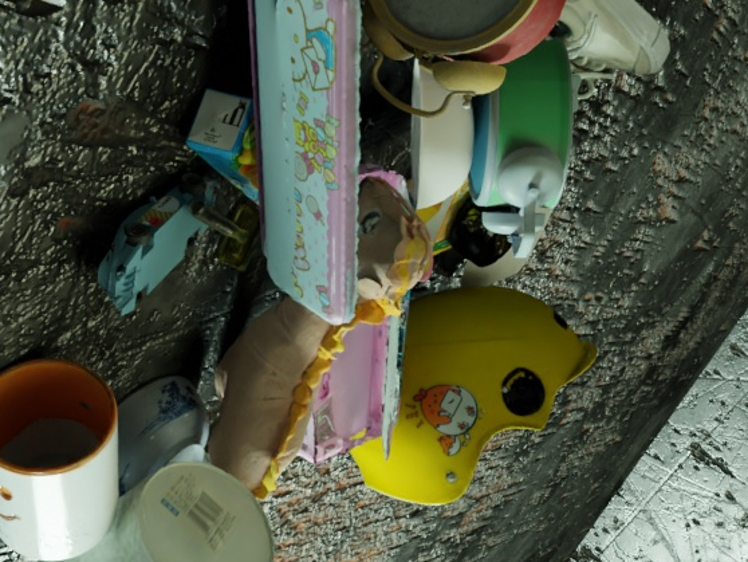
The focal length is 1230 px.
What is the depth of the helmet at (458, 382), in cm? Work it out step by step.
Opposite edges: (533, 296), (379, 494)
Actual size across the view ≈ 22.1 cm
Size in the image = √((533 − 379)² + (494 − 296)²) = 251 px
Depth = focal length × actual size / size in the image = 1230 × 22.1 / 251 = 108.3 cm
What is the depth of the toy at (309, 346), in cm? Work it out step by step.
Opposite edges: (406, 199), (215, 466)
Actual size across the view ≈ 22.2 cm
Size in the image = √((406 − 215)² + (466 − 199)²) = 328 px
Depth = focal length × actual size / size in the image = 1230 × 22.2 / 328 = 83.2 cm
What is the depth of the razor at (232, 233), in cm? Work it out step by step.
Opposite edges: (239, 199), (239, 271)
Actual size across the view ≈ 4.5 cm
Size in the image = 271 − 199 = 72 px
Depth = focal length × actual size / size in the image = 1230 × 4.5 / 72 = 76.9 cm
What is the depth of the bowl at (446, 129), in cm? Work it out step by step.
Opposite edges: (420, 64), (420, 210)
Actual size across the view ≈ 10.4 cm
Size in the image = 210 − 64 = 146 px
Depth = focal length × actual size / size in the image = 1230 × 10.4 / 146 = 87.6 cm
